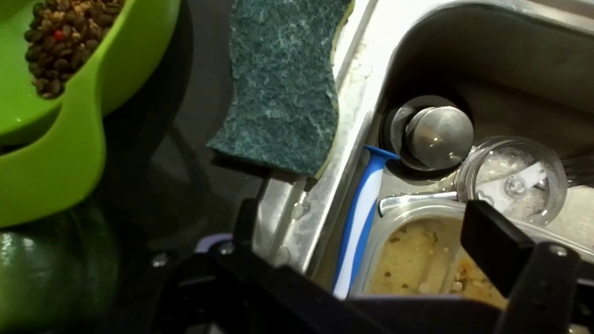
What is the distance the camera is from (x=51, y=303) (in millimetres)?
176

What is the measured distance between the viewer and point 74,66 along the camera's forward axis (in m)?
0.230

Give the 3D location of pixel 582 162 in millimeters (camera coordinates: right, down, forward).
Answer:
(252, -4, 335)

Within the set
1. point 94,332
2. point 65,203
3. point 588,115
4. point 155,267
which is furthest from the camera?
point 588,115

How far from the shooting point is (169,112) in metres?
0.244

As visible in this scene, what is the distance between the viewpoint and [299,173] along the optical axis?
215 millimetres

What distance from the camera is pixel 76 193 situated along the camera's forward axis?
164 millimetres

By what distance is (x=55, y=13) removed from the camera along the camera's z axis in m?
0.244

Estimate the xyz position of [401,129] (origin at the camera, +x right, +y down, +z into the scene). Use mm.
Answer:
(93, -34, 337)

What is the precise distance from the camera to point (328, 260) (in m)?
0.252

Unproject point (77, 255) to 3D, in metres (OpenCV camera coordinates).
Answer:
(-0.113, 0.046, 0.193)

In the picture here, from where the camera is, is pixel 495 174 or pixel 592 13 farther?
pixel 495 174

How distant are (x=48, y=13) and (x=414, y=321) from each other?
283mm

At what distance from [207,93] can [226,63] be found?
0.075 feet

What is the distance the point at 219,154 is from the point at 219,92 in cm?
4.3

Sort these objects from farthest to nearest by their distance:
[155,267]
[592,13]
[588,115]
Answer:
[588,115] > [592,13] > [155,267]

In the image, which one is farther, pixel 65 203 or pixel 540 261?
pixel 65 203

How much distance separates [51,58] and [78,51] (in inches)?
0.79

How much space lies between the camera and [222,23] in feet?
0.808

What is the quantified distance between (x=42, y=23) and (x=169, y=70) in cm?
9.0

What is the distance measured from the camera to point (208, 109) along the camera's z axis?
0.242 m

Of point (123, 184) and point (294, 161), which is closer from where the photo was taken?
point (294, 161)

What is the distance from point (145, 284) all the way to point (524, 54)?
27.8 centimetres
